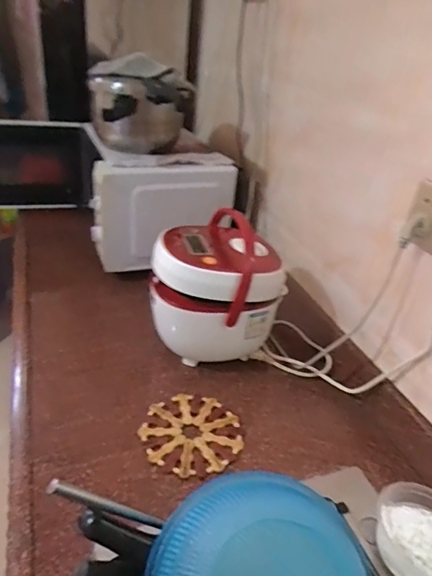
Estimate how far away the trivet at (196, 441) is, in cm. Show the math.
Edge pixels: (137, 435), (243, 435)
Real size ≈ 17.1 cm
Size in the image = 243 - 137 = 106 px
Focal length ≈ 450 px
Distance = focal length * real size / size in the image = 450 * 17.1 / 106 = 72.6 cm
